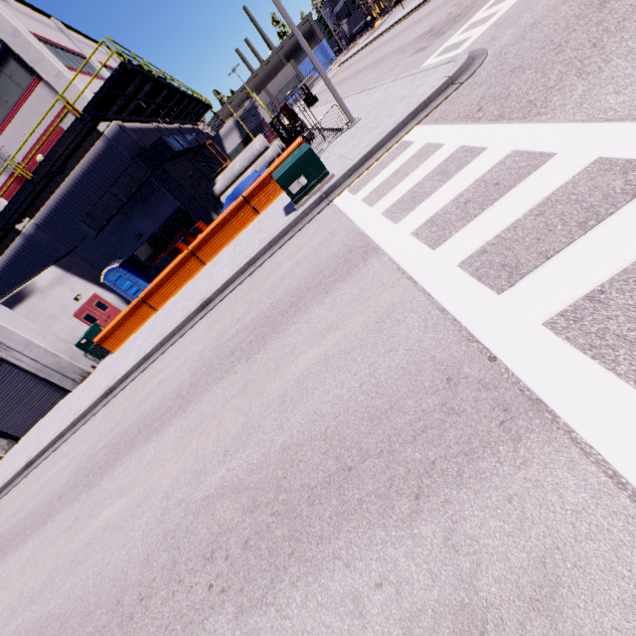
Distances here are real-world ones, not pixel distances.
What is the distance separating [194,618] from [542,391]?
3.92m

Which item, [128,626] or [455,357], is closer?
[455,357]

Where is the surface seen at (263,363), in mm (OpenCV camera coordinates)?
(-952, 795, 5590)

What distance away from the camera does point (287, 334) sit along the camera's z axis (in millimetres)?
5688

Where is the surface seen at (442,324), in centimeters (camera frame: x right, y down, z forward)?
(137, 7, 350)

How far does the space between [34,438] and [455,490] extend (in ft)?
63.8

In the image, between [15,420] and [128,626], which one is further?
[15,420]

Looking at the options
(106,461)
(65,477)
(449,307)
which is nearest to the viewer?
(449,307)

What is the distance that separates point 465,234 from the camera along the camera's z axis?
4219 millimetres

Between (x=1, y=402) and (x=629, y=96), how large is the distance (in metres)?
24.7

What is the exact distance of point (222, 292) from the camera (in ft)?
33.2

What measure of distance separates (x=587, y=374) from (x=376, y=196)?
18.8 feet

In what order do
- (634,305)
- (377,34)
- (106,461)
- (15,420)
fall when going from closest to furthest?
(634,305), (106,461), (15,420), (377,34)

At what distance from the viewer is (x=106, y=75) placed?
22250mm

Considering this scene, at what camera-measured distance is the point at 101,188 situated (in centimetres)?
1895

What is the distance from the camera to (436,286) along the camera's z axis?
12.9 ft

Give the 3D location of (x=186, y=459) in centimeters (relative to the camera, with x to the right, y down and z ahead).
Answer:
(-217, 233, 524)

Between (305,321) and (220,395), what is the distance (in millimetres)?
2140

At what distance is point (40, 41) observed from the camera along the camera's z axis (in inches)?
667

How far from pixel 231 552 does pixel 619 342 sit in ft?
13.3

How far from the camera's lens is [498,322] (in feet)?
10.0

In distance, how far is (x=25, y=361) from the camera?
49.6 feet

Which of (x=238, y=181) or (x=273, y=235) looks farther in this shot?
(x=238, y=181)
